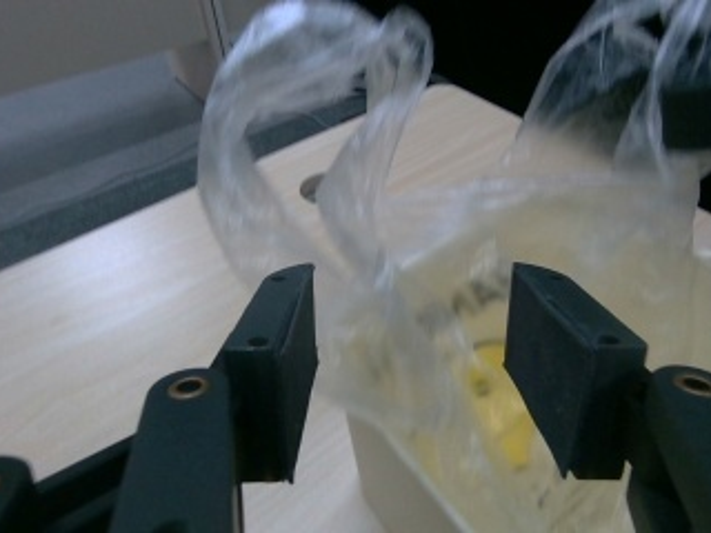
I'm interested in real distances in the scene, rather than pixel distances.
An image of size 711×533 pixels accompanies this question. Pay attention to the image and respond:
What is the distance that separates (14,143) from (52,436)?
1.82m

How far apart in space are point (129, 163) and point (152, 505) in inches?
69.85

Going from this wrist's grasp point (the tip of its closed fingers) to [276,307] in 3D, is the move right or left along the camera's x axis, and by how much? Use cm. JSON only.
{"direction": "left", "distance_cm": 2.8}

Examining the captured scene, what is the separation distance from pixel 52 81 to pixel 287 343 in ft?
5.39

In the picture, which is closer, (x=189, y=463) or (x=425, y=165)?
(x=189, y=463)

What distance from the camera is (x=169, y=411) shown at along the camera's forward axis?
0.06 m

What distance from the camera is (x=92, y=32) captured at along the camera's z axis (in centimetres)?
136.2

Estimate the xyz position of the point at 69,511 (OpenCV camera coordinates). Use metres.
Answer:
(-0.036, 0.031, 0.062)

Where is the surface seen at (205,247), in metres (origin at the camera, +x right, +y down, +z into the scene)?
(-0.129, -0.016, 0.423)

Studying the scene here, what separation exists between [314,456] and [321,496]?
24 mm

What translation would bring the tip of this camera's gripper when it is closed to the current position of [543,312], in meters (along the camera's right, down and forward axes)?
(0.020, 0.001, -0.027)

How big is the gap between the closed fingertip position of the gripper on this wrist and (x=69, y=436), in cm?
29.3

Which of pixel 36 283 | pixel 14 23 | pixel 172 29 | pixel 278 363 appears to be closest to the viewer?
pixel 278 363

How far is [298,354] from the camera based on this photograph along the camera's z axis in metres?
0.09

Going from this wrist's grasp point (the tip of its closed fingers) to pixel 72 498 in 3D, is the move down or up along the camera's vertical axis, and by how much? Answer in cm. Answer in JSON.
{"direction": "down", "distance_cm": 2.2}

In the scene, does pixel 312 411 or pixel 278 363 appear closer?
pixel 278 363

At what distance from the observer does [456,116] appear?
563 mm

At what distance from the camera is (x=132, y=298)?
386 mm

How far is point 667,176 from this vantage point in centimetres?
17.1

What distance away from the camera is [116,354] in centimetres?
35.1

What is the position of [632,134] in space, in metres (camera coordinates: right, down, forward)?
(0.104, -0.050, 0.176)

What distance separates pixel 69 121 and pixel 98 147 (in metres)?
0.25

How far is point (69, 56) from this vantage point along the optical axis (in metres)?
1.37

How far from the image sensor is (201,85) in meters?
1.82

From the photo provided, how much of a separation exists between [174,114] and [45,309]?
1.64 meters

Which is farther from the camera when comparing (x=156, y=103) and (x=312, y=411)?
(x=156, y=103)

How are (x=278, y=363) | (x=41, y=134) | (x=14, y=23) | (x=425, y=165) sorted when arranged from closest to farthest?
(x=278, y=363) < (x=425, y=165) < (x=14, y=23) < (x=41, y=134)
